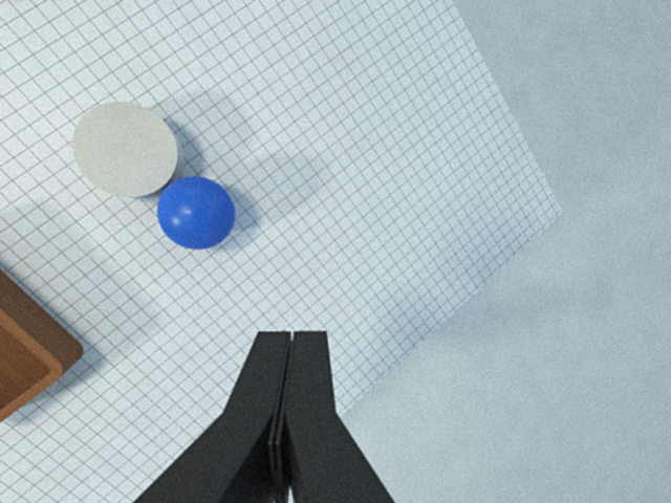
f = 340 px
[request] I want to know how far the cap at column 127, row 150 is from the ball at column 196, row 213. A rough figure will do. Say it as you would aloud.
[reply] Two inches
[request] How far does the ball at column 196, row 213 lie from the point of view of this shot? A rough figure will do. Say it as you would aloud.
[reply] Seven inches
[request] Is the cap at column 127, row 150 more than 10 inches from where the picture was taken? Return a boolean.
[reply] False
[request] Estimate the camera's range to the spot at column 60, row 21. A rough figure will do. Say it as you would aloud.
[reply] Seven inches
